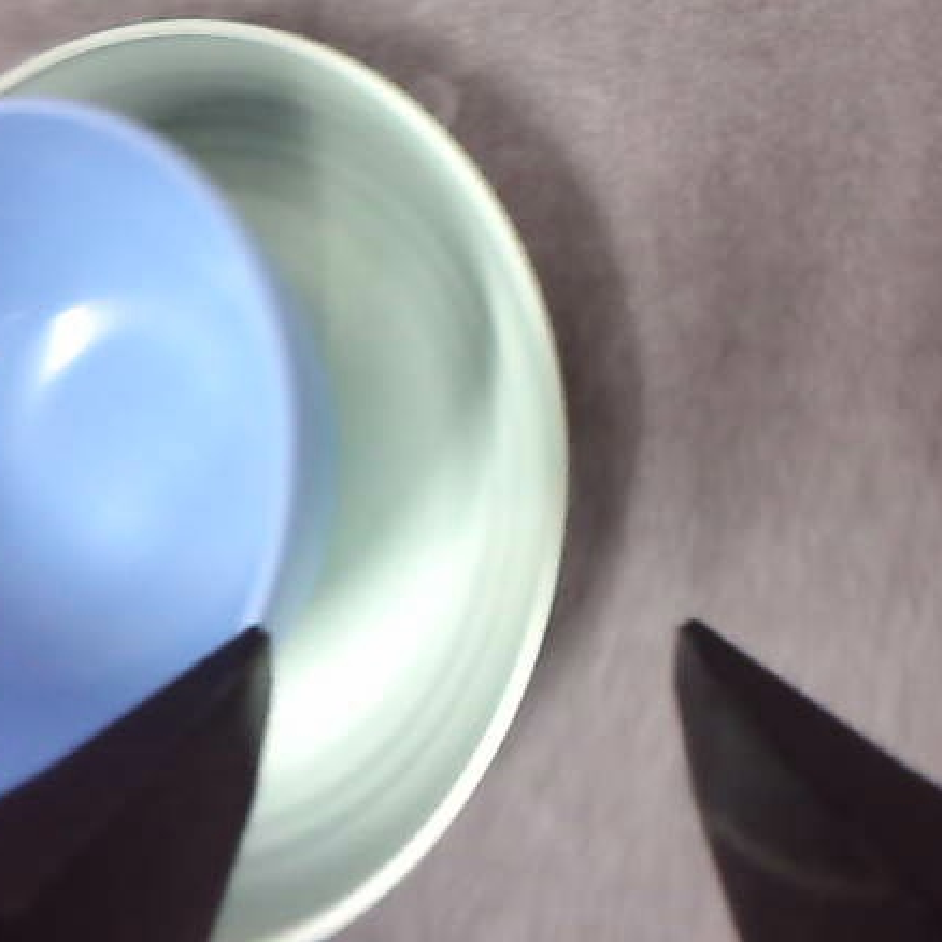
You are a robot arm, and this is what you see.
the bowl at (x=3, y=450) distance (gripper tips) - 169 mm
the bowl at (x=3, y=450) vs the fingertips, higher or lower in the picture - higher
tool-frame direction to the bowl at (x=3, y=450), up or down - down
